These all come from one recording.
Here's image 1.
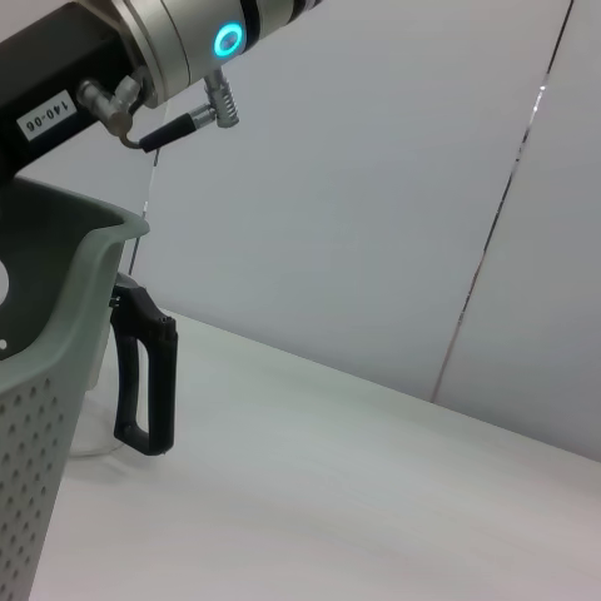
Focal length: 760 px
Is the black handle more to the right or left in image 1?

left

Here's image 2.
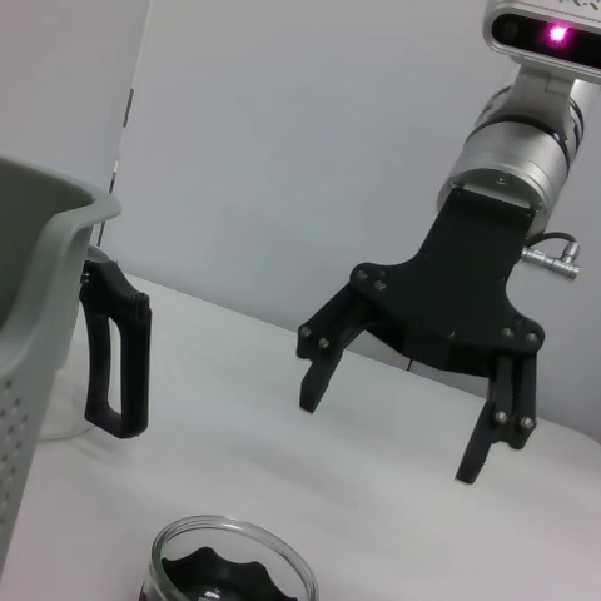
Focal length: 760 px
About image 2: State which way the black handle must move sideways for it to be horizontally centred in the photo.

right

